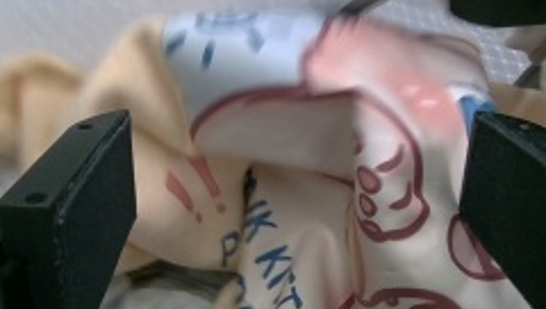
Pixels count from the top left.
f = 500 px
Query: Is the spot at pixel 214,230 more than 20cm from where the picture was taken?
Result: no
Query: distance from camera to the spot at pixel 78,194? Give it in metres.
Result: 0.073m
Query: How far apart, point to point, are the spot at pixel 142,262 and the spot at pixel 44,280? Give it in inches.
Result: 3.4in
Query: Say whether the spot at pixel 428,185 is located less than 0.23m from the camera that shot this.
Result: yes
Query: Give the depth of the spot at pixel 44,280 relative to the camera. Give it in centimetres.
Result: 6.8cm
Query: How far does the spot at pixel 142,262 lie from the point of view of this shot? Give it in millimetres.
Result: 153mm
